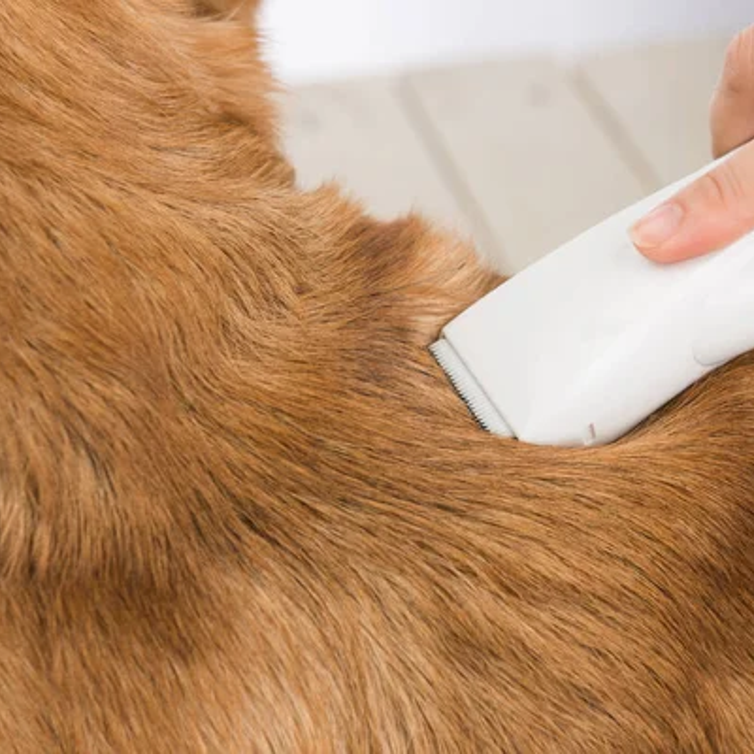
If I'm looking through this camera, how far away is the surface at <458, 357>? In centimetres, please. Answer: I'd say 64.7 cm.
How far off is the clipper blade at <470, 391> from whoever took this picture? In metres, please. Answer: Roughly 0.641 m.
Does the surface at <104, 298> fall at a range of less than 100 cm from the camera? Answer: Yes.
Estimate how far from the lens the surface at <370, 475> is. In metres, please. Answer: Estimated at 0.611 m.
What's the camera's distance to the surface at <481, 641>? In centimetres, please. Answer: Its depth is about 60.5 cm.
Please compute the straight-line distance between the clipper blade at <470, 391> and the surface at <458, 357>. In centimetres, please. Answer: Straight line: 1.3 cm.
